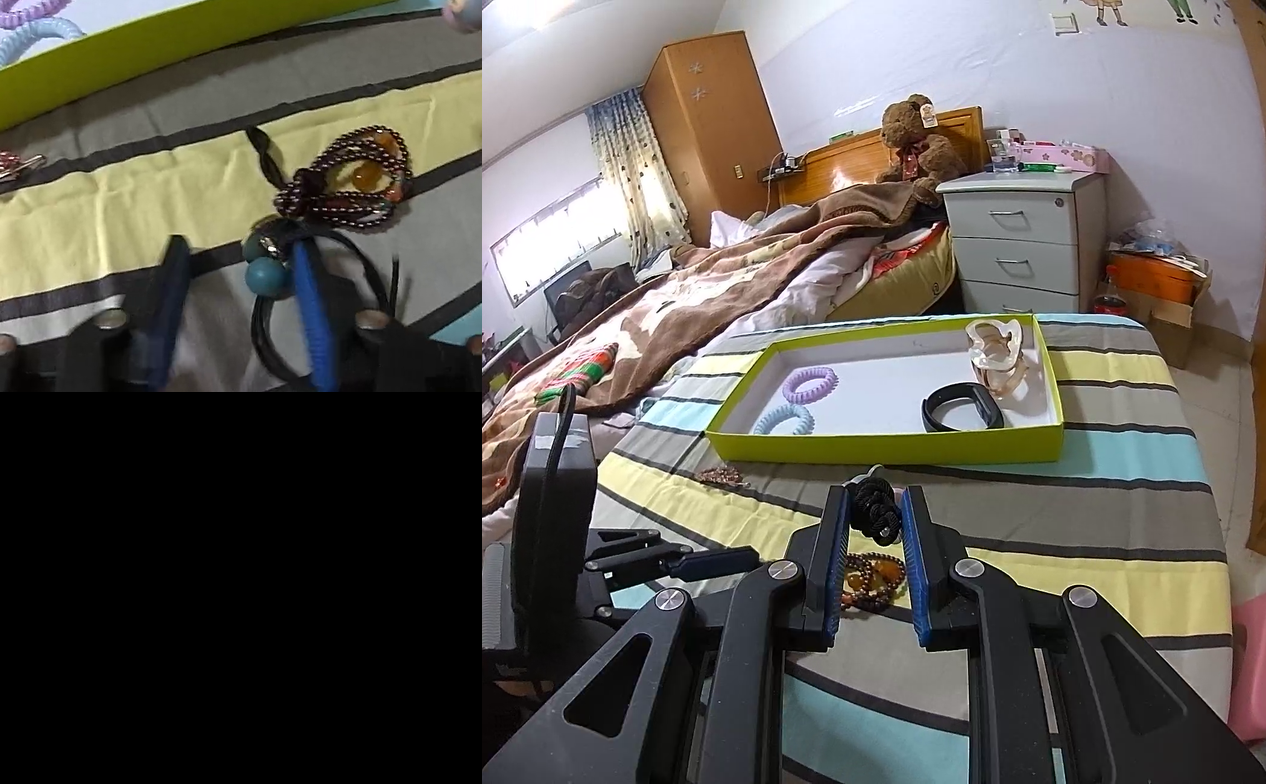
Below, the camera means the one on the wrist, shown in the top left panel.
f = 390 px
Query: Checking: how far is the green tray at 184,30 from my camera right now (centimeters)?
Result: Roughly 15.5 cm from the viewpoint.
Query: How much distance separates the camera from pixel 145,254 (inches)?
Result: It's roughly 5.1 in from the lens.
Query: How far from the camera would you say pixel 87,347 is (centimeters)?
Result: Pixel 87,347 sits about 7.0 cm away.
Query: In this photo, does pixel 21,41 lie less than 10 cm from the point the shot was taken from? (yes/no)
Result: No
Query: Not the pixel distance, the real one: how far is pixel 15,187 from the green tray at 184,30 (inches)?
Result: Around 3.9 in, point to point.
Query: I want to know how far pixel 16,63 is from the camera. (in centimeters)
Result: Maybe 12.4 cm.
